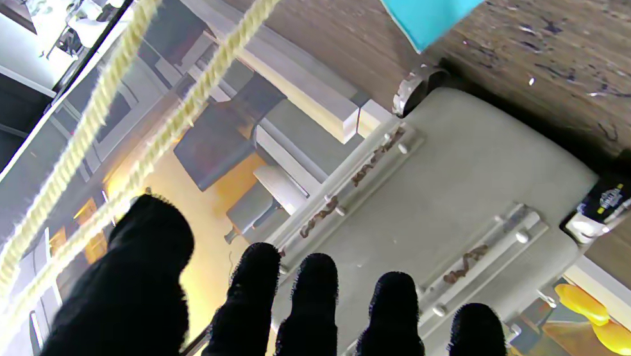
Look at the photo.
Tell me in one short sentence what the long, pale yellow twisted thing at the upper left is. It is a rope, with two lengths of it running diagonally across the view.
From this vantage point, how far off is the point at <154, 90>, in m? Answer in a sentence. Its depth is about 0.829m.
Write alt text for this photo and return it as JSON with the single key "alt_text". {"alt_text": "A tilted wrist-camera view of black fingertips in front of a smooth grey object on a scuffed wooden surface, with a pale rope crossing the upper left and a room in the background."}
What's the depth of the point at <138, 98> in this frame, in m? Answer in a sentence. The depth is 0.841m.
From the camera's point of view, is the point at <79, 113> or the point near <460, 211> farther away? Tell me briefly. The point at <79, 113>, by depth.
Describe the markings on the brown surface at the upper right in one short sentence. The brown surface has a wood-like grain and is scattered with dark scuffs and chipped-looking spots.
